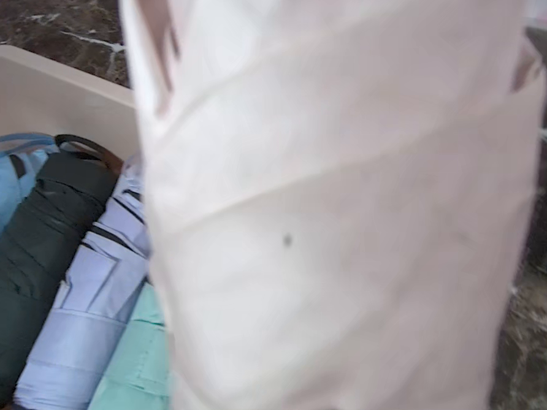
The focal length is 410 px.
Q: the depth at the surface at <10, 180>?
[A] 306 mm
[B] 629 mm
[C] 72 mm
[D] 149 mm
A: [A] 306 mm
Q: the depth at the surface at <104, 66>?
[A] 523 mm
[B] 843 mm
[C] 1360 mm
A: [A] 523 mm
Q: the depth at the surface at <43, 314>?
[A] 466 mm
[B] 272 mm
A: [B] 272 mm
